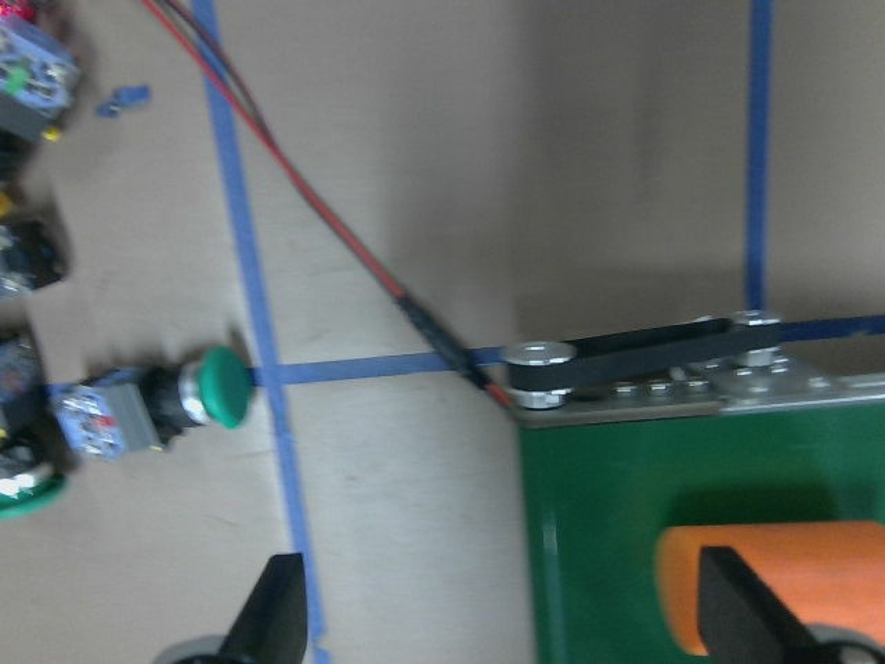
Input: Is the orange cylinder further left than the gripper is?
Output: No.
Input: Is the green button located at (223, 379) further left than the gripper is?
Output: Yes.
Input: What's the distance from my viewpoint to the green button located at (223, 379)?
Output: 28.6 cm.
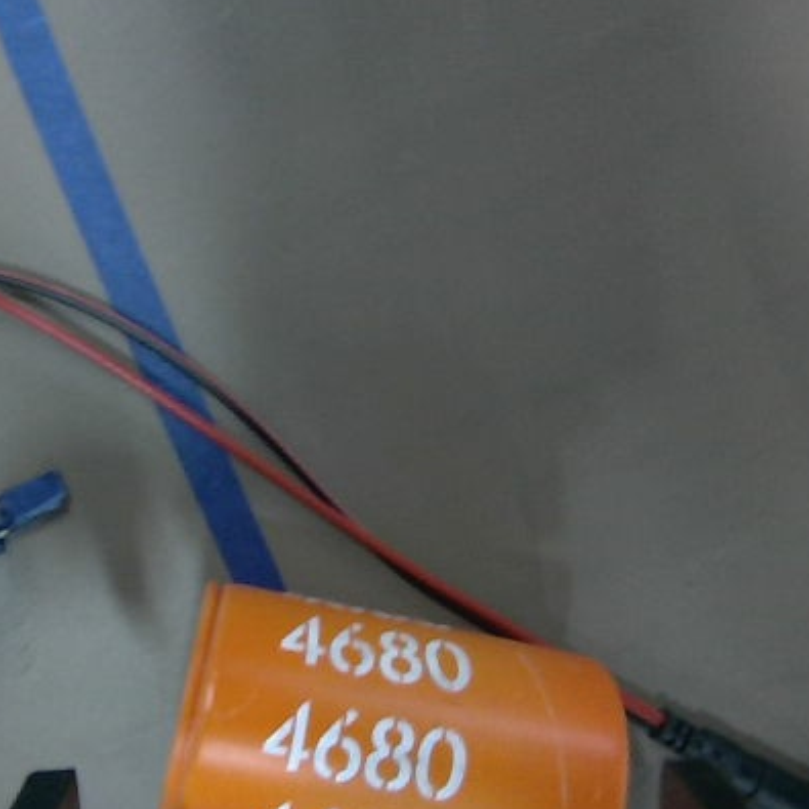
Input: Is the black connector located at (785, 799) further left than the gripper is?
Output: No.
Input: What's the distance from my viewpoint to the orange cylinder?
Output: 16.3 cm.
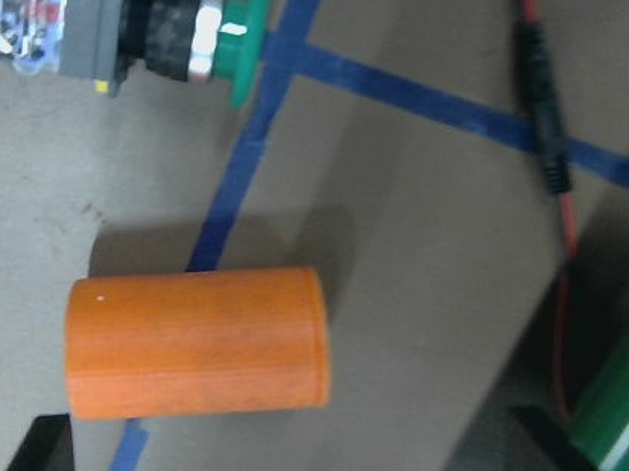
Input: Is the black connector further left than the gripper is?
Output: No.
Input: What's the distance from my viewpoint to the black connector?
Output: 22.2 cm.
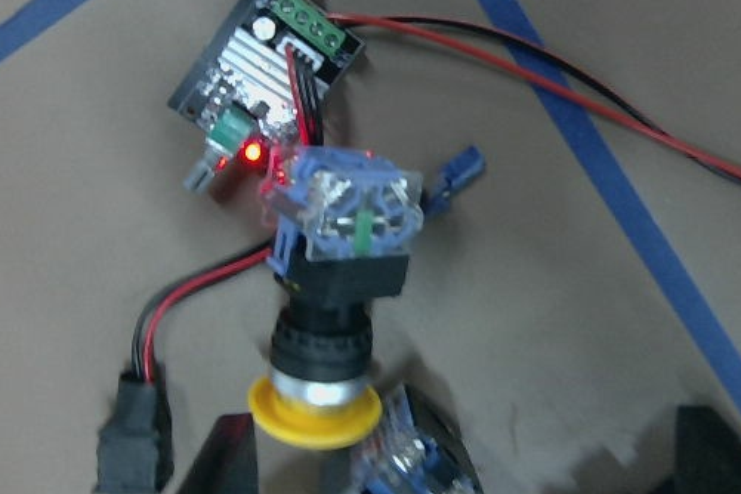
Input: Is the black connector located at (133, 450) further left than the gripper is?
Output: Yes.
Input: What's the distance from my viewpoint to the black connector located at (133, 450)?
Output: 21.1 cm.
